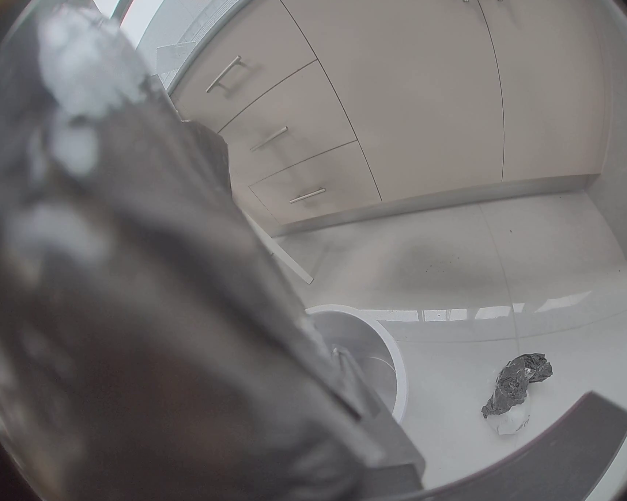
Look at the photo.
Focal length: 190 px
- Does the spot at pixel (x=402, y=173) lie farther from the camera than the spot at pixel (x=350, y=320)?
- yes
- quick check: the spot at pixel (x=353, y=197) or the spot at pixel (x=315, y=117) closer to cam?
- the spot at pixel (x=315, y=117)
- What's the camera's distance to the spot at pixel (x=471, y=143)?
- about 33.7 cm
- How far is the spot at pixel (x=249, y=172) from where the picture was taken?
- about 64.4 cm
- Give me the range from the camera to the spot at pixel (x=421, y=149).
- about 40.7 cm
